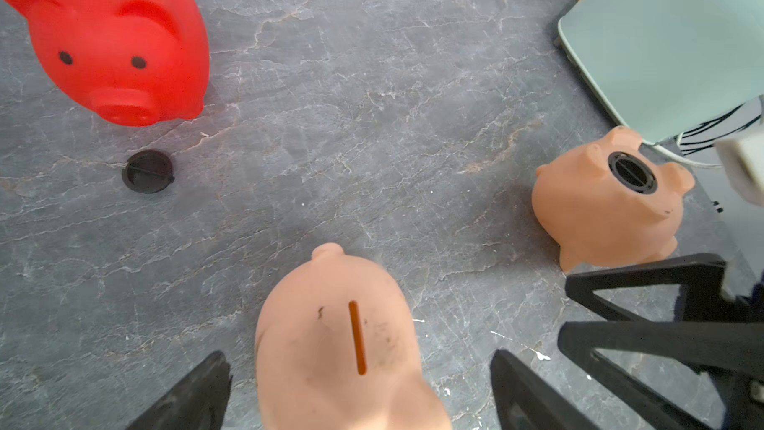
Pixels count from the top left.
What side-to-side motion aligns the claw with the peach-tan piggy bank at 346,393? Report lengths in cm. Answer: Left 0.6 centimetres.
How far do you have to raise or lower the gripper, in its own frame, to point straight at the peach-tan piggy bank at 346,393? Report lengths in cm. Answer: Down 4.4 centimetres.
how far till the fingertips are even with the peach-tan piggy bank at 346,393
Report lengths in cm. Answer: 1.5 centimetres.
